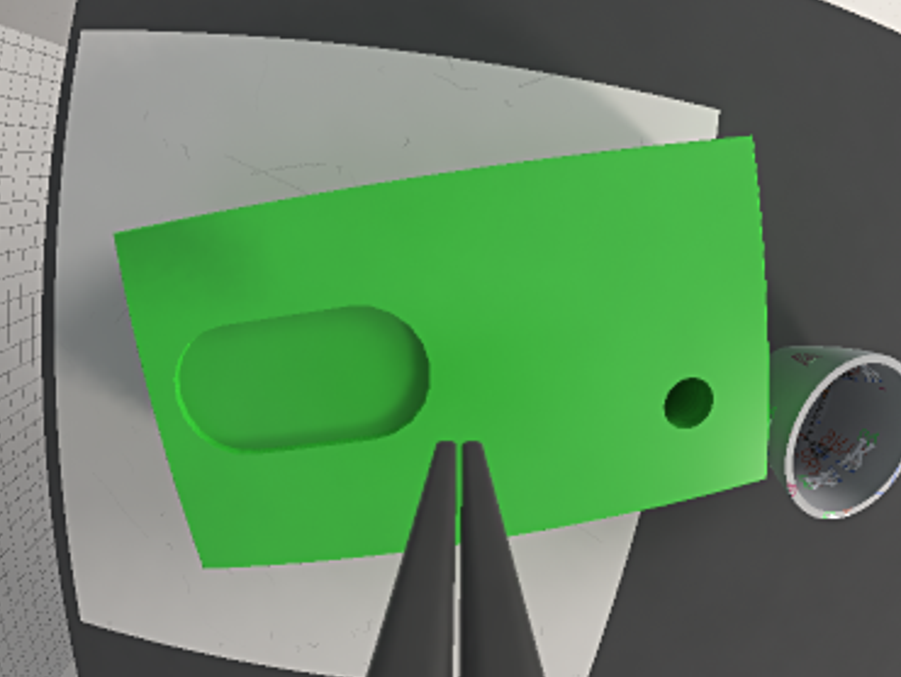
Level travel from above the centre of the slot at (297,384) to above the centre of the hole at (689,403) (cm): 10.9
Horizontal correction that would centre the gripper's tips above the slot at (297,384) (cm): 4.0
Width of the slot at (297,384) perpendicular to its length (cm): 3.7
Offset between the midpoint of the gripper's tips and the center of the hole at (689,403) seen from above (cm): 6.8
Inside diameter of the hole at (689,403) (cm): 1.6
